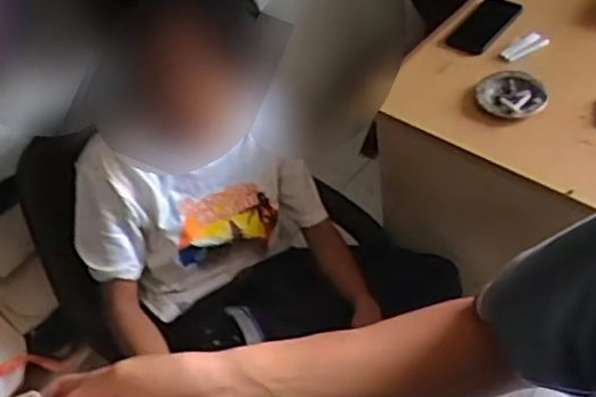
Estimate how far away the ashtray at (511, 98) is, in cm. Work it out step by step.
Opposite edges: (473, 95), (548, 95)
Real size ≈ 12.9 cm
Size in pixels = 548 − 473 = 75 px
Focal length ≈ 670 px
Depth = focal length × real size ÷ size in pixels = 670 × 12.9 ÷ 75 = 115.2 cm
